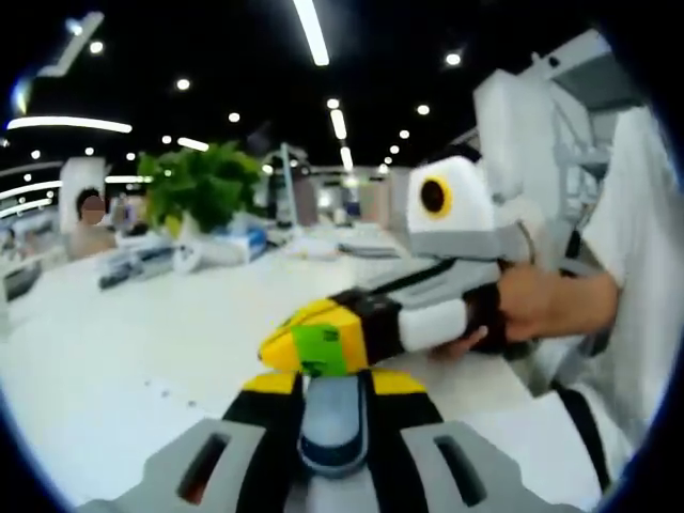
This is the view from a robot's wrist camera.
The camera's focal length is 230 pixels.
Question: What is the Euclidean distance between pixel x=394, y=404 and pixel x=432, y=182? Report lengths in mm. A rough figure will do. Number only.
Answer: 128

Question: How far is pixel x=432, y=182 from where the picture was taken? Report lengths in mm. A rough figure will do. Number only.
Answer: 133

Question: Pixel x=331, y=161 and pixel x=268, y=270: which is further from the camera?
Answer: pixel x=331, y=161

Question: Range to pixel x=394, y=404? Report lengths in mm. A rough figure will do. Number only.
Answer: 73

